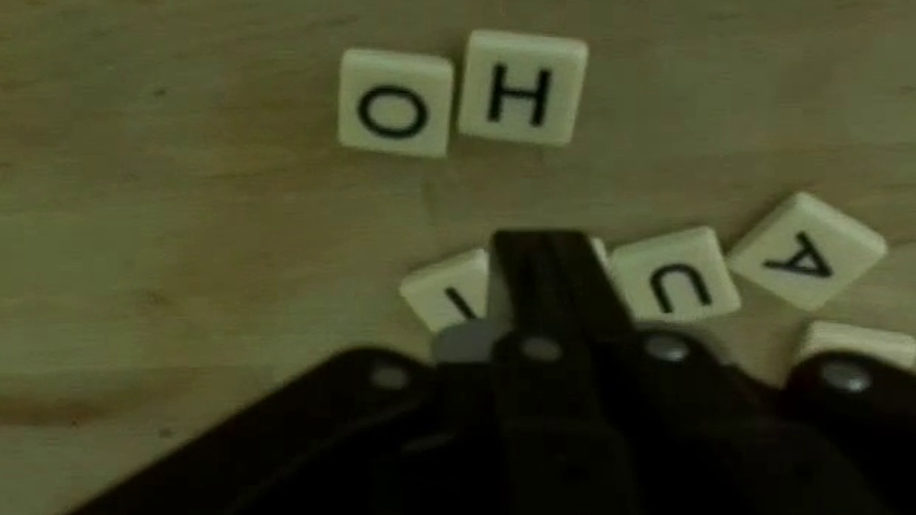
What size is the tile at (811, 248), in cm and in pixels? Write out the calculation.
Real size ≈ 1.9 cm
Edges: (765, 289), (849, 216)
Size in pixels = sqrt((849 - 765)^2 + (289 - 216)^2) = 111 px
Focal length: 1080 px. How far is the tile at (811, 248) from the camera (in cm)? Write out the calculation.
Depth = focal length * real size / size in pixels = 1080 * 1.9 / 111 = 18.5 cm
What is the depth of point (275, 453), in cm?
10.6
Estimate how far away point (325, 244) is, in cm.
20.9
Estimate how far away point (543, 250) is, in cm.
15.8
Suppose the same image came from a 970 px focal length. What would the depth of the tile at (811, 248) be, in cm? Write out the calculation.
Depth = focal length * real size / size in pixels = 970 * 1.9 / 111 = 16.6 cm
